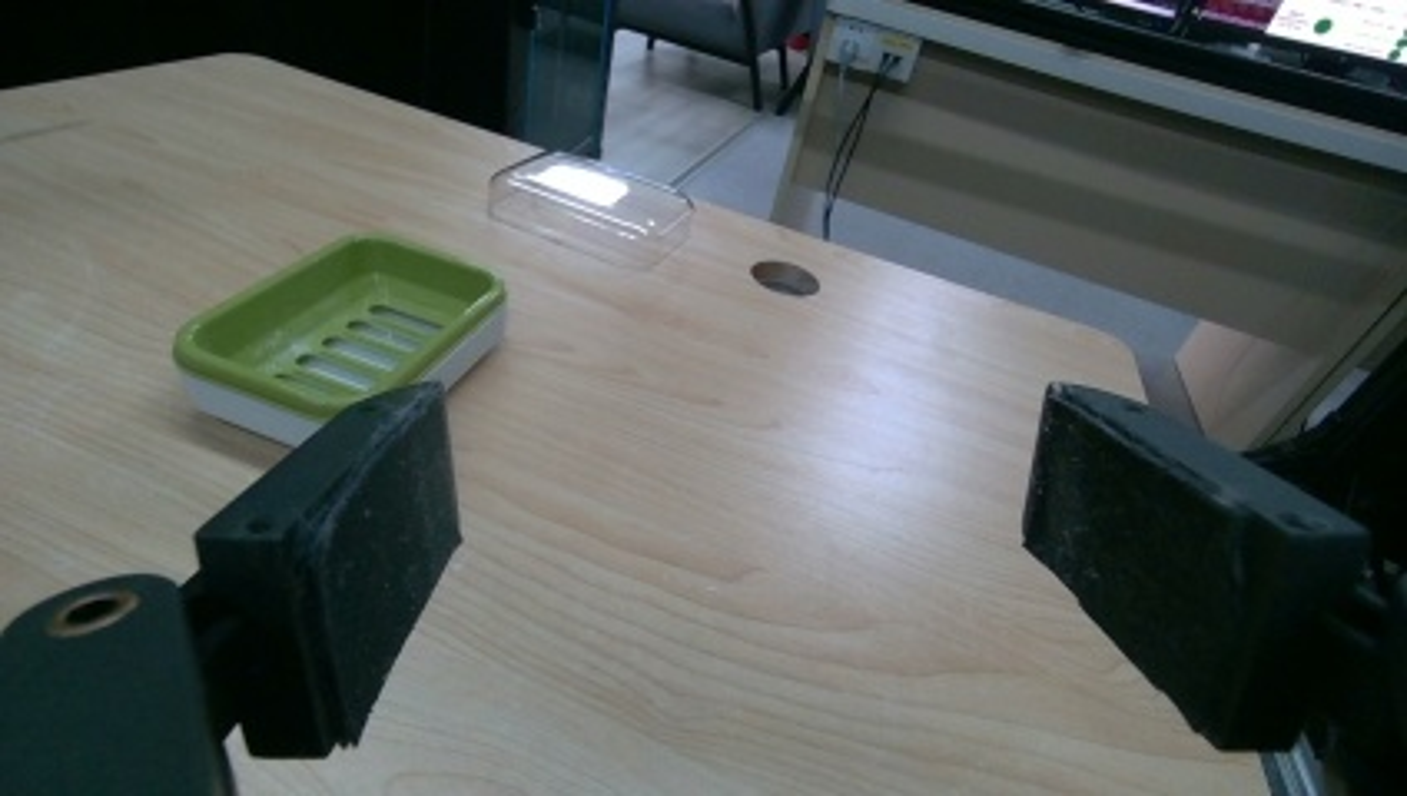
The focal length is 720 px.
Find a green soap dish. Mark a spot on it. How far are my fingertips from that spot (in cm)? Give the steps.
Where the fingertips would meet: at (759, 439), depth ≈ 11.2 cm
Green soap dish: at (373, 320), depth ≈ 36.4 cm
Ahead = object depth - fingertip depth = 36.4 - 11.2 = 25.2 cm
Right of the fingertips ≈ -17.5 cm
Down from the fingertips ≈ -4.6 cm
Distance = √(ahead² + right² + down²) = √(25.2² + (-17.5)² + (-4.6)²) = 31.0 cm
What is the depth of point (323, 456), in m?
0.073
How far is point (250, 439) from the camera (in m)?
0.298
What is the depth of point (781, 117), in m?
3.344
